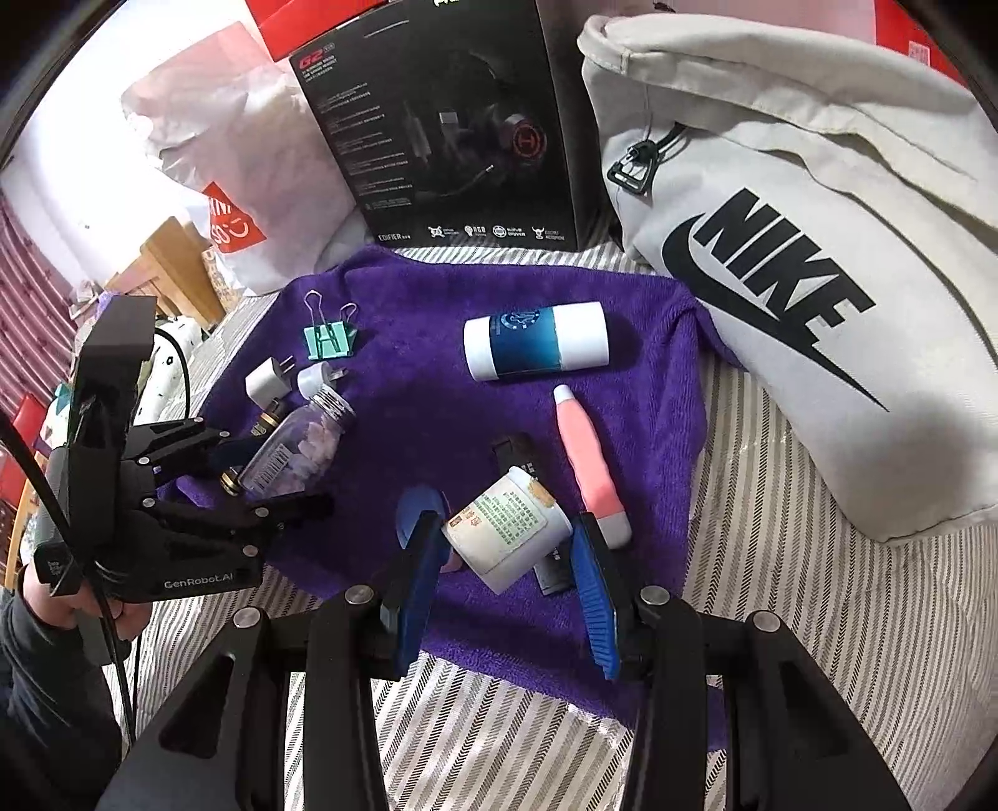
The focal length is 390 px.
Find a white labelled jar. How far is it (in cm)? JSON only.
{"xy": [506, 531], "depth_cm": 10.6}
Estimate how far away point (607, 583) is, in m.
0.082
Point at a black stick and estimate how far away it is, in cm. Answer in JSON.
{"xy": [515, 450], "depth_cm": 18.3}
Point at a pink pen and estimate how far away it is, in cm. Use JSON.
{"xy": [587, 462], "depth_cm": 17.1}
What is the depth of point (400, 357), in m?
0.251
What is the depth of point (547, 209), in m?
0.255
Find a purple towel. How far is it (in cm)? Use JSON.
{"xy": [412, 300], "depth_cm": 26.2}
